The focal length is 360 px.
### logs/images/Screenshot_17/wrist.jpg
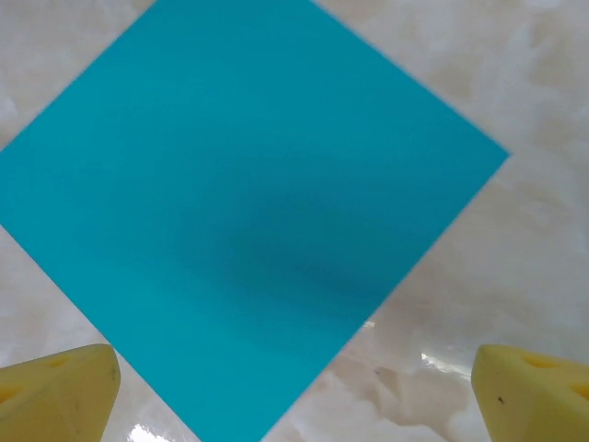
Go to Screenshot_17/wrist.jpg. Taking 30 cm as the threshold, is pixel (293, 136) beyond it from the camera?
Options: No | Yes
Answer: No
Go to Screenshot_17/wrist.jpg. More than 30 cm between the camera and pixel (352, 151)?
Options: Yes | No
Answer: No
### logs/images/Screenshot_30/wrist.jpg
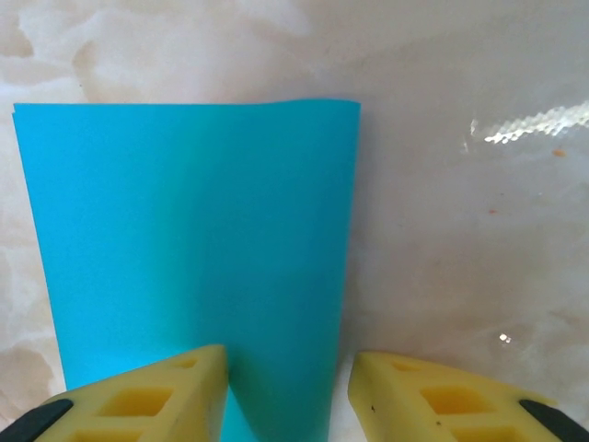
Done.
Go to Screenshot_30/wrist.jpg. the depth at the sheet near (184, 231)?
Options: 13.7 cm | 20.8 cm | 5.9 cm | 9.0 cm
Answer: 9.0 cm
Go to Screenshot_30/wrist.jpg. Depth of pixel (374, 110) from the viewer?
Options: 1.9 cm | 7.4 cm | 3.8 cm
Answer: 7.4 cm
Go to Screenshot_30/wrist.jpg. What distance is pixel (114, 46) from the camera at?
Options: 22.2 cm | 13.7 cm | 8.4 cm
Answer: 8.4 cm
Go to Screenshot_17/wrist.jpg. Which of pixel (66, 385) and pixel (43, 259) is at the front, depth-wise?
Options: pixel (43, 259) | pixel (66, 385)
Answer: pixel (66, 385)
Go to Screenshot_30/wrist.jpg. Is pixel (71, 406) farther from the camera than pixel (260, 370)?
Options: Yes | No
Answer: No
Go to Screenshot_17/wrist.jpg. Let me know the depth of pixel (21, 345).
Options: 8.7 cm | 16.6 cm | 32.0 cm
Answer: 16.6 cm
